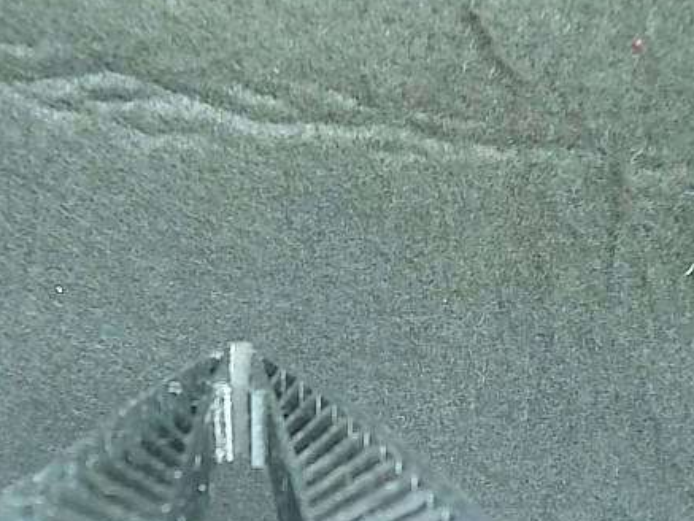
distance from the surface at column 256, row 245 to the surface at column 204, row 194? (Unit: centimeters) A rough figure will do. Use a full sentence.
The 3D distance between the surface at column 256, row 245 and the surface at column 204, row 194 comes to 2 centimetres.

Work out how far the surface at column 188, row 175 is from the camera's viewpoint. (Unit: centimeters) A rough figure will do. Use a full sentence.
By my estimate, the surface at column 188, row 175 is 18 centimetres from the camera.

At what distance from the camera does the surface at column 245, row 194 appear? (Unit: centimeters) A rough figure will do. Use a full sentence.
The distance between the lens and the surface at column 245, row 194 is 19 centimetres.

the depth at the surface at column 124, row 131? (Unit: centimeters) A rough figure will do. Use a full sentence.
Looking through the camera, the surface at column 124, row 131 is about 18 centimetres away.

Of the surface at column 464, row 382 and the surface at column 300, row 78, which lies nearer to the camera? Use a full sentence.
Of the surface at column 300, row 78 and the surface at column 464, row 382, the one nearer the lens is the surface at column 300, row 78.

